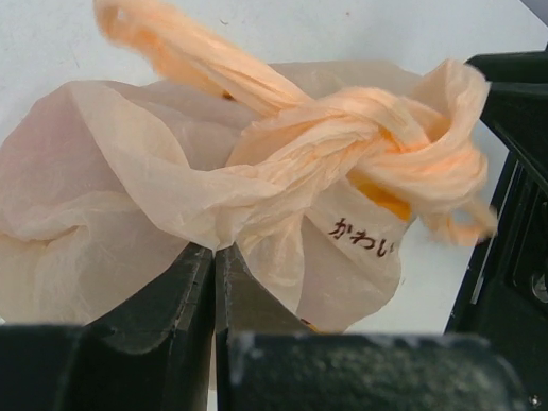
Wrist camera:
> How far away does point 234,272 sit from the point where this was shot?
10.8 cm from the camera.
> Need depth of point 195,334 from the camera.
I'd say 9.0 cm.
> Could you estimate how far point 236,184 is from the camera?
13.6 cm, roughly.
> What is the depth value of point 500,349?
43.9 cm, roughly.
> Give me the depth of point 487,365.
It's roughly 3.3 cm from the lens.
> In this picture, how far from the camera is point 493,241?
Point 493,241 sits about 47.5 cm away.
> Is point 91,105 less than 11 cm out from the lens? Yes or no?
No
